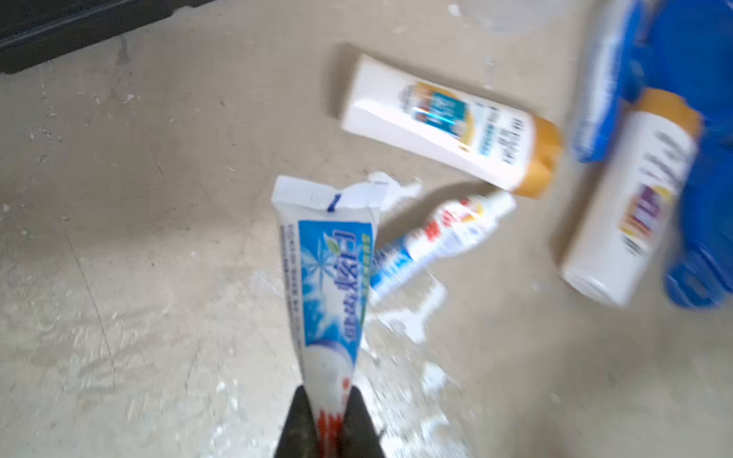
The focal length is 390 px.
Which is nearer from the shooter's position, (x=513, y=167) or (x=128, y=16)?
(x=128, y=16)

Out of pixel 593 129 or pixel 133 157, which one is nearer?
pixel 133 157

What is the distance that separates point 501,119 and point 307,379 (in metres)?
0.17

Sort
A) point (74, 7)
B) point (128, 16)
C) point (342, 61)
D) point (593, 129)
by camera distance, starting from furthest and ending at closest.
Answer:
point (593, 129) > point (342, 61) > point (128, 16) > point (74, 7)

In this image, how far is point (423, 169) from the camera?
0.726 ft

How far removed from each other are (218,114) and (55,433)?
0.531 ft

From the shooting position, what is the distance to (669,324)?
264 millimetres

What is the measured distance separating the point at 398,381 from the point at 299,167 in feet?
0.39

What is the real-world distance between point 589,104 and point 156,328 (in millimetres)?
268

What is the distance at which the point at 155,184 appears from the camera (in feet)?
0.61

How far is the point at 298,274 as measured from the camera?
0.08 meters

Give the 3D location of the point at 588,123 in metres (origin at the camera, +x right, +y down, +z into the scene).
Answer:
(0.128, -0.060, 0.238)

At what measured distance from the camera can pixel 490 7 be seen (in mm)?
224

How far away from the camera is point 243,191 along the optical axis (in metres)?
0.20

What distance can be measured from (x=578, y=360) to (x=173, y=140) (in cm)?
25.5

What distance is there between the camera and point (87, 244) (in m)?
0.18

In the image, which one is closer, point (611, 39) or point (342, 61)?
point (342, 61)

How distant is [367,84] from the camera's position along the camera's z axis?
0.611 ft

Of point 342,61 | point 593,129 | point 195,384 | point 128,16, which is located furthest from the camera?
point 593,129

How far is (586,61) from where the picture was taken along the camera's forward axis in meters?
0.25

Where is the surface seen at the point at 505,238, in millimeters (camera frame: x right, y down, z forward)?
(78, 4, 234)

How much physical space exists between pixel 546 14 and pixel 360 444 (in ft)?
0.79

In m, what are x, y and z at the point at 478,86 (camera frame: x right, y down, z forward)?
(0.065, -0.080, 0.231)
